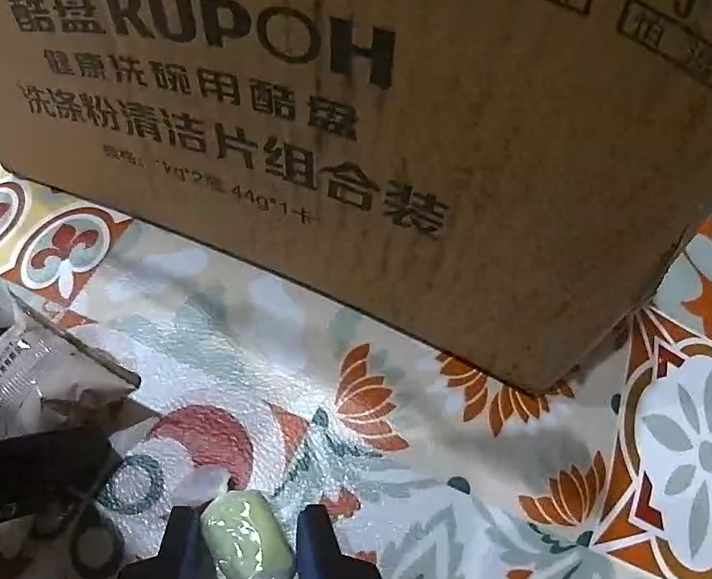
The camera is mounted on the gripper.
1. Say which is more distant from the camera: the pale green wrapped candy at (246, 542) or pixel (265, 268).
pixel (265, 268)
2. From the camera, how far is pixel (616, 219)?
3.2 inches
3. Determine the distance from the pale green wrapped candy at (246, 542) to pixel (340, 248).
3.0 inches
